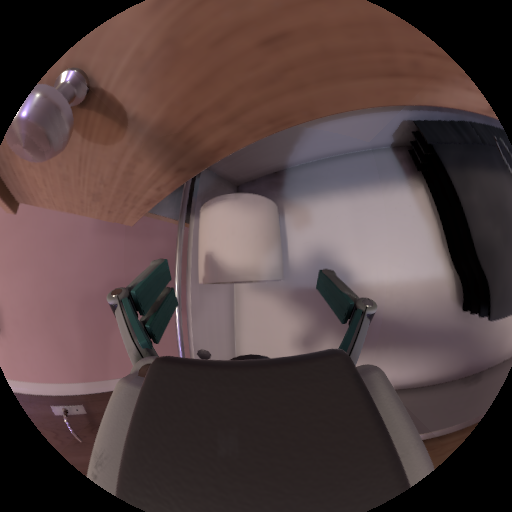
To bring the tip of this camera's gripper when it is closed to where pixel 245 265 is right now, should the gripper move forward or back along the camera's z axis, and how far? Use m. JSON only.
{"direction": "forward", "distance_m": 0.035}

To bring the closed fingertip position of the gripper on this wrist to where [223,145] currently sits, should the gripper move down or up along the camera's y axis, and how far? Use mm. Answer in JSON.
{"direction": "up", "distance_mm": 78}

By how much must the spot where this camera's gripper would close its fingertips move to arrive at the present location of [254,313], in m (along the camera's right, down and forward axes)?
(0.006, 0.074, 0.135)

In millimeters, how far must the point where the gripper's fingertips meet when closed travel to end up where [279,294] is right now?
127

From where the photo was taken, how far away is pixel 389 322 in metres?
0.151

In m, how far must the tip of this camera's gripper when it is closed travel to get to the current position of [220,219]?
0.082

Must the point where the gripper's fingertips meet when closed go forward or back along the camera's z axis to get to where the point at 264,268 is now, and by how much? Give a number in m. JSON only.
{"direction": "forward", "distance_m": 0.042}

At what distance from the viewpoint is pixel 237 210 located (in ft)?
0.577

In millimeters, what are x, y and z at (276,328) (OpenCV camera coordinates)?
(31, 111, 240)

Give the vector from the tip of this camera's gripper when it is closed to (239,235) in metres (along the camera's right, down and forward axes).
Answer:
(-0.008, -0.042, 0.040)

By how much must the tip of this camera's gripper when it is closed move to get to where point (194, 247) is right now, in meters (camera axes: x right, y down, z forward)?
(-0.080, -0.033, 0.100)

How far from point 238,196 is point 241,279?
0.299 feet

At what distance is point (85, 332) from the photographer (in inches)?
11.66

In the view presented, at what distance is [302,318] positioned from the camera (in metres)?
0.220

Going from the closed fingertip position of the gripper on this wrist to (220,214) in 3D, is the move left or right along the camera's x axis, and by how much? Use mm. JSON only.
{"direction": "left", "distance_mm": 30}

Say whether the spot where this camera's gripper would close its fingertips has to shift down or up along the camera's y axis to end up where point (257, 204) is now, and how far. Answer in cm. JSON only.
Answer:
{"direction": "up", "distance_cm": 7.9}

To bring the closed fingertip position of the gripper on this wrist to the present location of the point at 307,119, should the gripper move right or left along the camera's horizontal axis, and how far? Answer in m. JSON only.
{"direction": "right", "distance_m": 0.031}

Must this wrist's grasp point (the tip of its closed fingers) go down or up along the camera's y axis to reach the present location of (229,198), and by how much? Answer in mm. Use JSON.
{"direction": "up", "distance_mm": 85}

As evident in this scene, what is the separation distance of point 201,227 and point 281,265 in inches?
4.22

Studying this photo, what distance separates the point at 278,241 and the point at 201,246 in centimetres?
9.2
